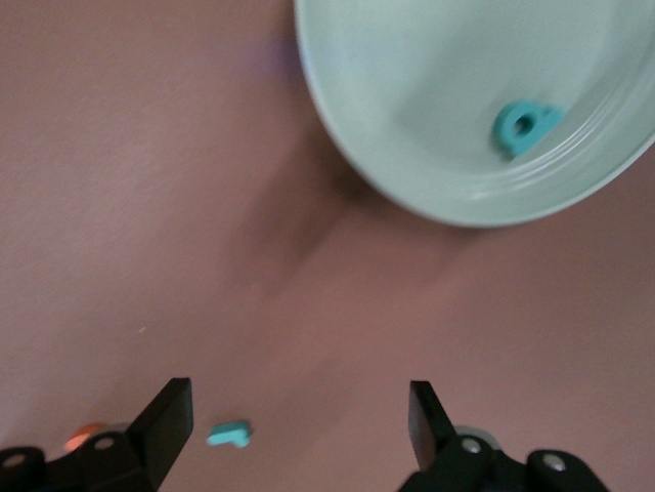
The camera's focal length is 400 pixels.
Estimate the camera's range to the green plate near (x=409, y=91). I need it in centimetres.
19.9
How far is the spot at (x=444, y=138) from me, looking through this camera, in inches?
8.3
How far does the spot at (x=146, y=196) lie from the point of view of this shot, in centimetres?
20.9
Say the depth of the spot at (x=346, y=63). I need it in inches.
7.4
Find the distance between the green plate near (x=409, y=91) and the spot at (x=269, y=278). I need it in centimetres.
12.8
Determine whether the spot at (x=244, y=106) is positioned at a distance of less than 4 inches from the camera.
No.
